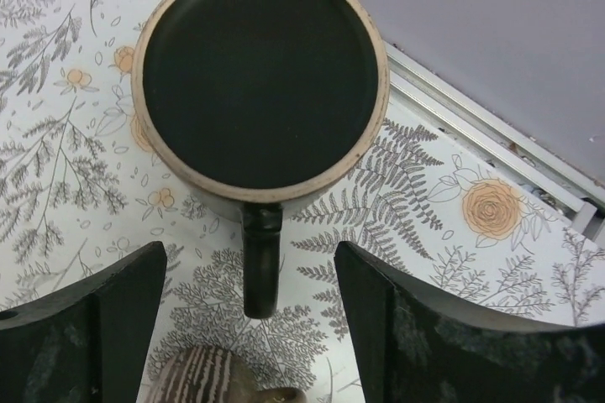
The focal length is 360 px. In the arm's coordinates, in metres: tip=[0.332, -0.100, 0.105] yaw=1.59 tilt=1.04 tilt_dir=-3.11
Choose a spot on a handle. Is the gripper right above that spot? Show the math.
Handle: pixel (262, 216)
Spot straight below the gripper: (250, 250)
Error right in the picture ≈ 0.005 m
Error up in the picture ≈ 0.013 m
Picture right, in the arm's axes = (cos(yaw), sin(yaw)) = (cos(1.59), sin(1.59)) = (-0.019, 1.000)
Picture up, in the arm's axes = (-sin(yaw), cos(yaw)) = (-1.000, -0.019)
Move = error right × picture right + error up × picture up = 0.005 × (-0.019, 1.000) + 0.013 × (-1.000, -0.019) = (-0.013, 0.005) m
Goal = tip + move = (0.332, -0.100) + (-0.013, 0.005) = (0.319, -0.095) m
Length of the move = √((-0.013)² + 0.005²) = 0.014 m
Lined up (within 0.02 m)? 0.014 < 0.02, so yes
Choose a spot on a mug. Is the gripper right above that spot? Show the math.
Mug: pixel (262, 71)
Spot straight below the gripper: (250, 250)
Error right in the picture ≈ 0.005 m
Error up in the picture ≈ 0.070 m
Picture right, in the arm's axes = (cos(yaw), sin(yaw)) = (cos(1.59), sin(1.59)) = (-0.019, 1.000)
Picture up, in the arm's axes = (-sin(yaw), cos(yaw)) = (-1.000, -0.019)
Move = error right × picture right + error up × picture up = 0.005 × (-0.019, 1.000) + 0.070 × (-1.000, -0.019) = (-0.070, 0.004) m
Goal = tip + move = (0.332, -0.100) + (-0.070, 0.004) = (0.262, -0.096) m
Length of the move = √((-0.070)² + 0.004²) = 0.070 m
Lined up (within 0.02 m)? 0.070 ≥ 0.02, so no
